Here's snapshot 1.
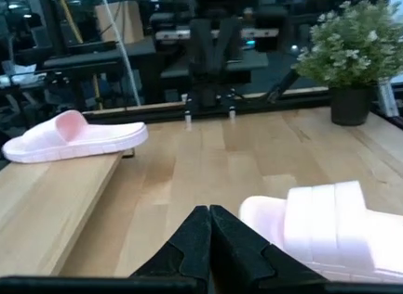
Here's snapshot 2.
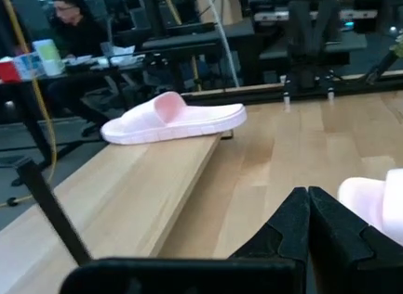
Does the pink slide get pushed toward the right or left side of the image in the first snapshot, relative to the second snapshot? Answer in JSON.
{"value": "left"}
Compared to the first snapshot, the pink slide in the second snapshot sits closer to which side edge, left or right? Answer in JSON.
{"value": "right"}
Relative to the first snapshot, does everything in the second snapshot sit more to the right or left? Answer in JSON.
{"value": "right"}
